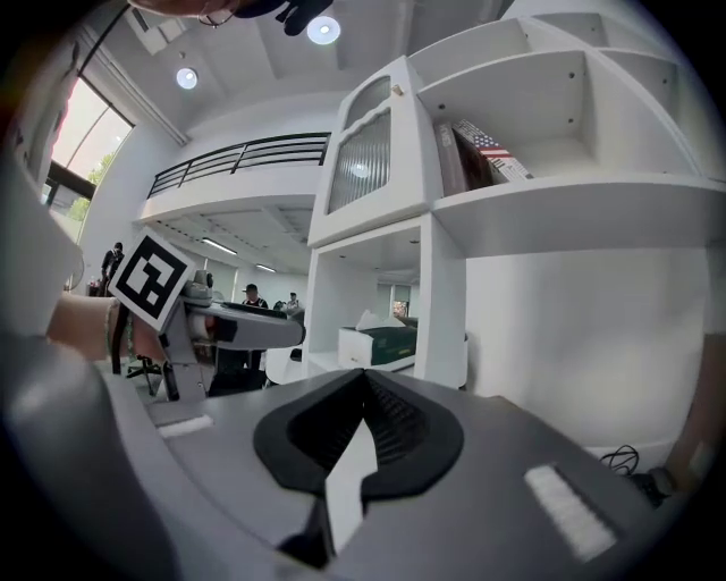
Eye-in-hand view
Query: Looking at this photo, what's the depth of the pack @ (380, 339)?
Result: Approximately 256mm.
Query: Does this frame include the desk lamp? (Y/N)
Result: N.
